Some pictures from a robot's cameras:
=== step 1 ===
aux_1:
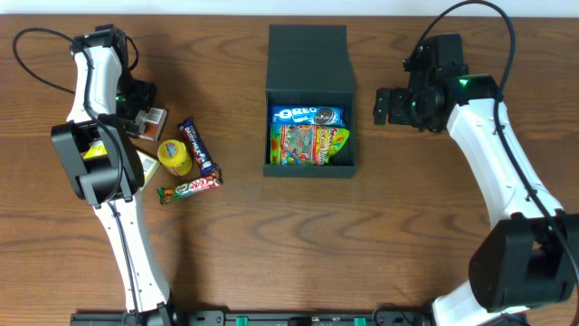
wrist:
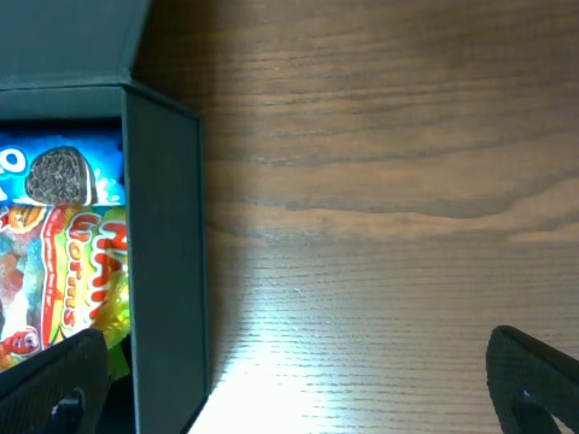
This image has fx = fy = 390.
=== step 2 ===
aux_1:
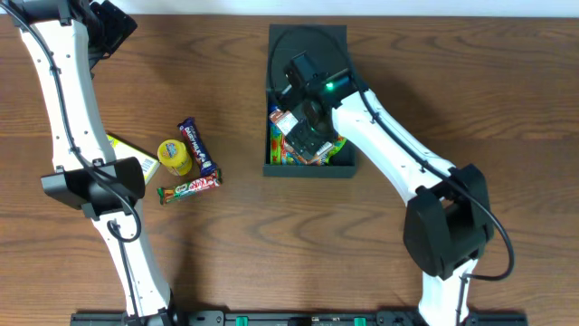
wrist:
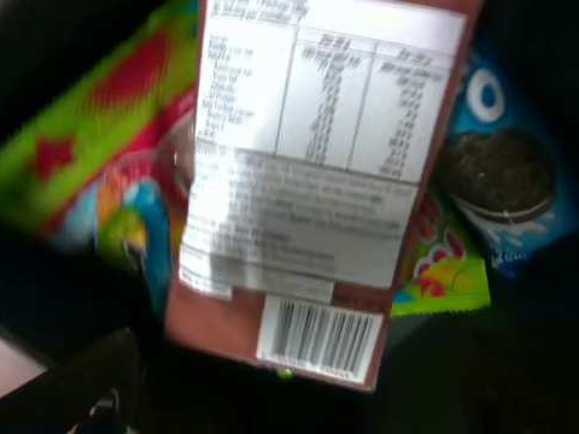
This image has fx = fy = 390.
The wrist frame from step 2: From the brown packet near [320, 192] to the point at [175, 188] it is 6.1 centimeters.
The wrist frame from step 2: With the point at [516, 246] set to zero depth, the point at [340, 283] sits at -3.4 centimeters.
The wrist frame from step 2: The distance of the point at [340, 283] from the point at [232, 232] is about 3.7 centimeters.
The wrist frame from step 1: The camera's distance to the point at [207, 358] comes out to 24.5 centimeters.
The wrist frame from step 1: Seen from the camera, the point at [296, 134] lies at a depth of 23.0 centimeters.
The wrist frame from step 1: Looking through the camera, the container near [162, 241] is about 19.1 centimeters away.
